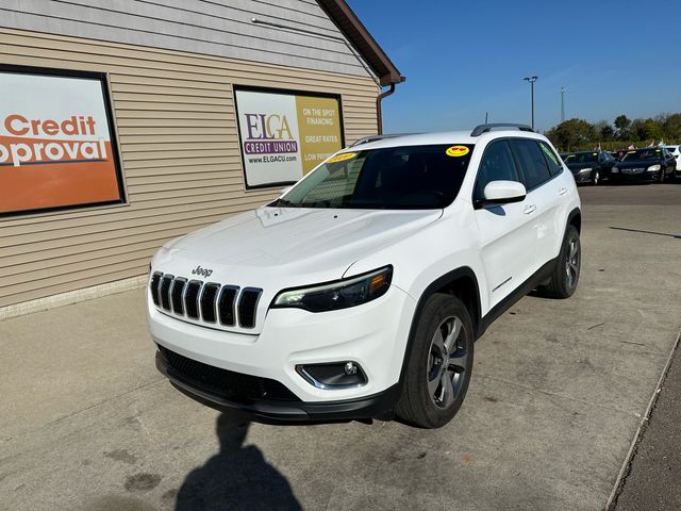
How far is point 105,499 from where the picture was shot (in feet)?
8.18

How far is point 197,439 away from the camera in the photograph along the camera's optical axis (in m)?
2.96

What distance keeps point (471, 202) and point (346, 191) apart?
1012 mm

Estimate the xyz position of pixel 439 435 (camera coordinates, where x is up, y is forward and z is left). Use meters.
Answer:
(-1.03, 2.85, -0.57)

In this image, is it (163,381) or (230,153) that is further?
(230,153)

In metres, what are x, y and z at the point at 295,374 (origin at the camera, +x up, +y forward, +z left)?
(-0.56, 2.34, 0.21)

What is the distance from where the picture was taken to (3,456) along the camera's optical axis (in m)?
2.95

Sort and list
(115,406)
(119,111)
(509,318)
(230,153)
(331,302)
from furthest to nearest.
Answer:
(230,153)
(119,111)
(509,318)
(115,406)
(331,302)

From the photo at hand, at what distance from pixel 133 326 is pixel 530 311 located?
3981 millimetres

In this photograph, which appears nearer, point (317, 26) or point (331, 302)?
point (331, 302)

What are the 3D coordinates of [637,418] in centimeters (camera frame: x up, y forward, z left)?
(-95, 291, -174)

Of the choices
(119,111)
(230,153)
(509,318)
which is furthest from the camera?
(230,153)

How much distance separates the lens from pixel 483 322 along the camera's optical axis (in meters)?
3.27

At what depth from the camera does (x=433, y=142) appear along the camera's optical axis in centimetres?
384

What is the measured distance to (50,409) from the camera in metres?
3.47

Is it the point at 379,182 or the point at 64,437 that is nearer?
the point at 64,437

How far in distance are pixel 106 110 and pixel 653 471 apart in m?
6.63

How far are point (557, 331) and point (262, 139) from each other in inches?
228

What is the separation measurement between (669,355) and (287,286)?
10.2ft

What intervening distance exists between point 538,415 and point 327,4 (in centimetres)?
851

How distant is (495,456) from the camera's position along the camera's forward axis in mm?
2641

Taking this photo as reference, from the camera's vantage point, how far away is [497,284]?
346 cm

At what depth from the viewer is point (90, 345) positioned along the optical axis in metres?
4.63
